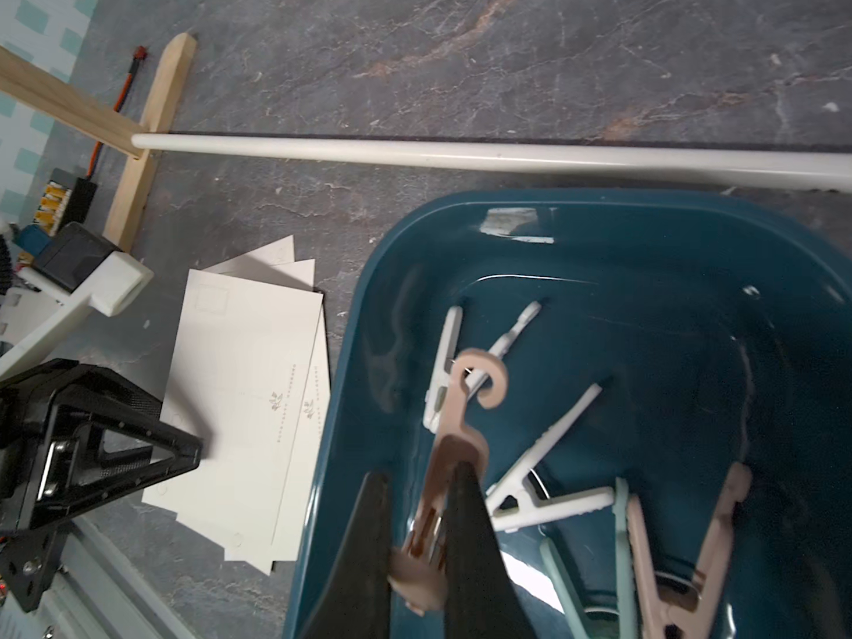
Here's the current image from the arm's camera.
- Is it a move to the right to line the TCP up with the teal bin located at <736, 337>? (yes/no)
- Yes
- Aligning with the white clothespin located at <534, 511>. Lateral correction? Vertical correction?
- 5.3 centimeters to the right, 7.3 centimeters down
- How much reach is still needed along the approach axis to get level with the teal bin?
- 7.0 centimeters
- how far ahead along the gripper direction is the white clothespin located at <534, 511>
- 4.8 centimeters
